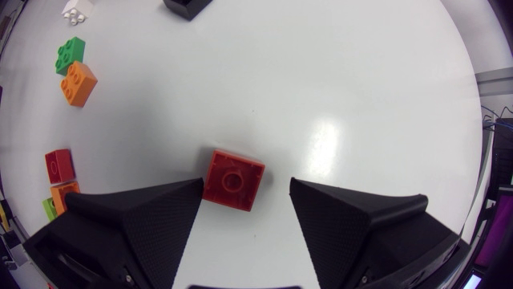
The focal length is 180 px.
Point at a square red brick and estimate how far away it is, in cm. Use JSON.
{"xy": [236, 172], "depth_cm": 11.1}
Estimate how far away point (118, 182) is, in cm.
12.3
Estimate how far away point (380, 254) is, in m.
0.035
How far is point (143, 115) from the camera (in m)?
0.123
